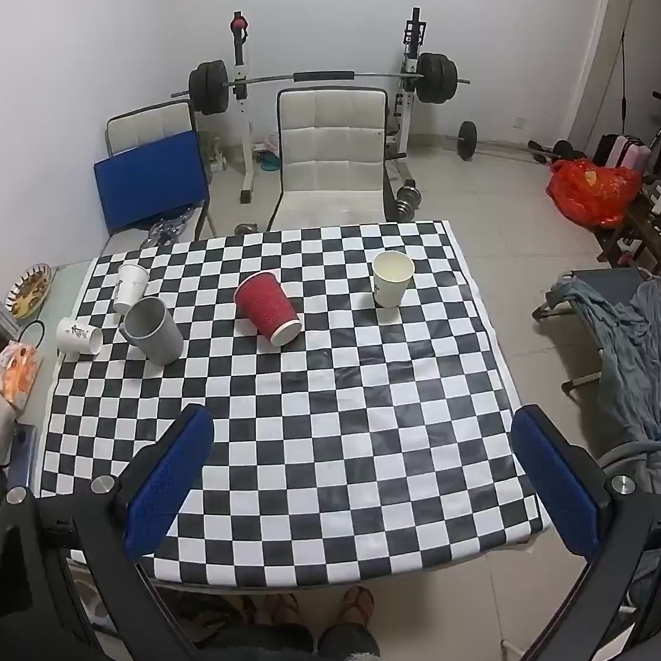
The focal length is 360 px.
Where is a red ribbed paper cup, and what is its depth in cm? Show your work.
Position in the image: (262, 299)
Edge pixels: (248, 277), (286, 342)
Size in pixels = sqrt((286 - 248)**2 + (342 - 277)**2) = 75 px
Physical size ~ 13.1 cm
Distance from the camera = focal length * physical size / size in pixels = 360 * 13.1 / 75 = 62.9 cm
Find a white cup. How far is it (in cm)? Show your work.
Position in the image: (394, 268)
Edge pixels: (393, 251), (393, 306)
Size in pixels = 306 - 251 = 55 px
Physical size ~ 10.5 cm
Distance from the camera = focal length * physical size / size in pixels = 360 * 10.5 / 55 = 68.7 cm
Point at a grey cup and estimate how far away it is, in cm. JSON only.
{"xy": [162, 331], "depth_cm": 52.6}
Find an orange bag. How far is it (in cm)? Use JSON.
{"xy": [592, 194], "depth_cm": 187.4}
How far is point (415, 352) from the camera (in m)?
0.634
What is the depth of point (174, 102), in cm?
114.0
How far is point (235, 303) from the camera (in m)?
0.678
